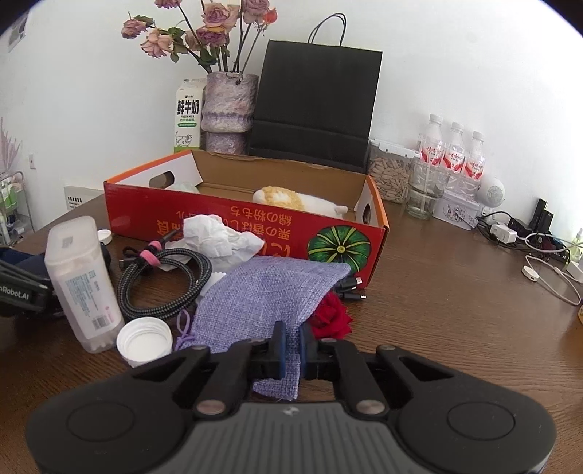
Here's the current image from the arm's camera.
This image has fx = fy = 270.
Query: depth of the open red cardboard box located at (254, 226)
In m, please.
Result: 0.26 meters
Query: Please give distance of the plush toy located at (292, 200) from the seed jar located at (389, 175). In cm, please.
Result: 33 centimeters
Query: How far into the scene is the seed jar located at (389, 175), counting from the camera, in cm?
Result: 54 centimeters
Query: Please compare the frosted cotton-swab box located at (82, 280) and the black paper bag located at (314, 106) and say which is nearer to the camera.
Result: The frosted cotton-swab box
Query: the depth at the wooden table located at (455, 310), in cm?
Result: 26 centimeters
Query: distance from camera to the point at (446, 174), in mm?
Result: 469 millimeters
